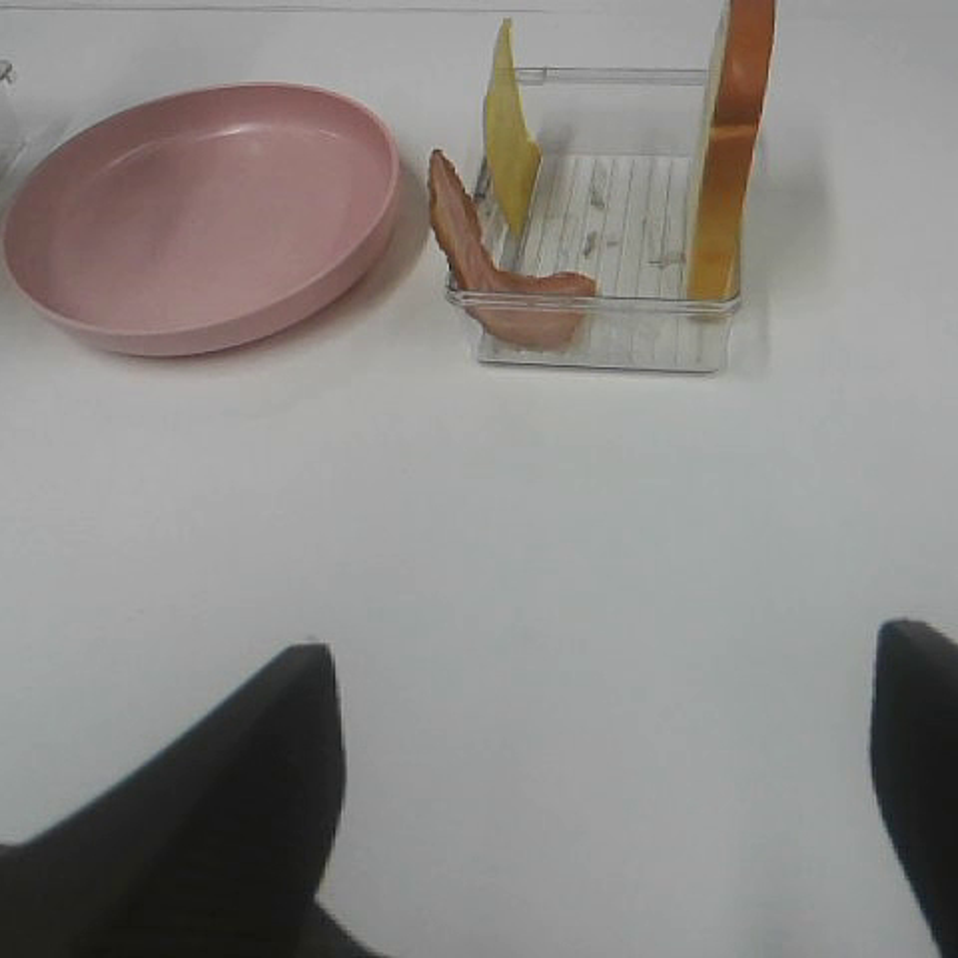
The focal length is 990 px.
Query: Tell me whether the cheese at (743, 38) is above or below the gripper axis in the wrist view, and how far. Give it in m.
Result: up: 0.08 metres
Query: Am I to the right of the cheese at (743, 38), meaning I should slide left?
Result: no
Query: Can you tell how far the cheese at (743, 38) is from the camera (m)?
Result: 0.42 metres
